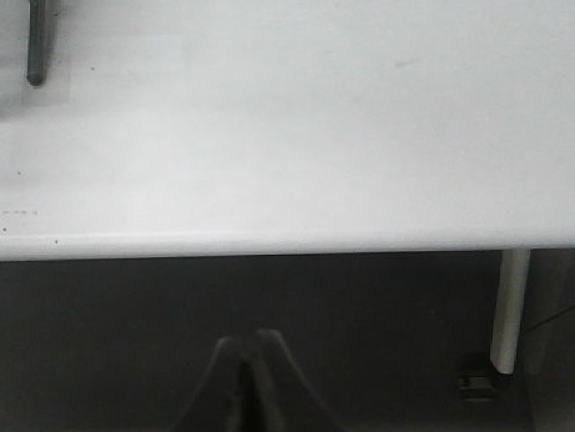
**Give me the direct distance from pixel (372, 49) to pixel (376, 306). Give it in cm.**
The distance is about 69.8 cm.

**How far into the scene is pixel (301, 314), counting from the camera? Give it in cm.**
Depth: 104.6 cm.

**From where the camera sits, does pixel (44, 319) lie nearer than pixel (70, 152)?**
no

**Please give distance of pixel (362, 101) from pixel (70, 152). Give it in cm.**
Close to 19.0 cm.

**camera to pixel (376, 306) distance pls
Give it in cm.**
About 106.0 cm from the camera.

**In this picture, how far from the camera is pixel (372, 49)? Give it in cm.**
Approximately 42.2 cm.

